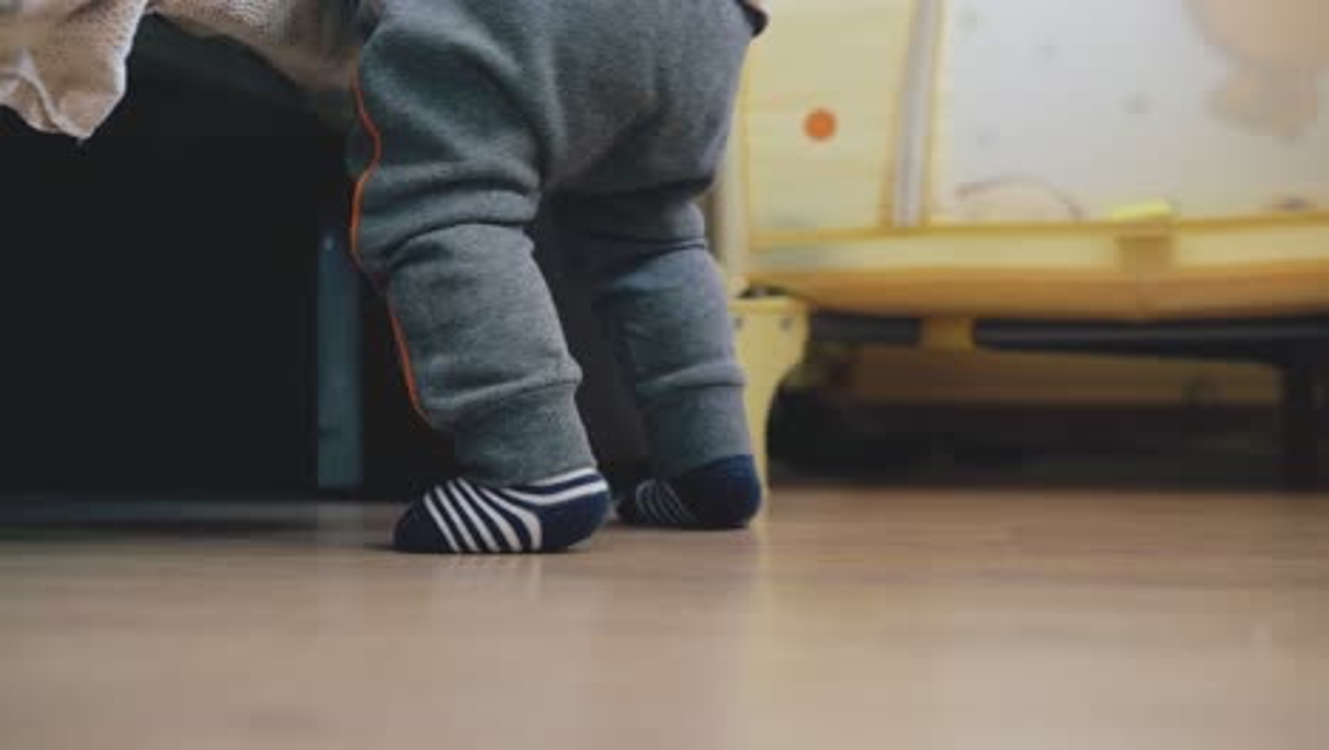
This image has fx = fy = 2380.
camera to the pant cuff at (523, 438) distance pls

roughly 4.0 feet

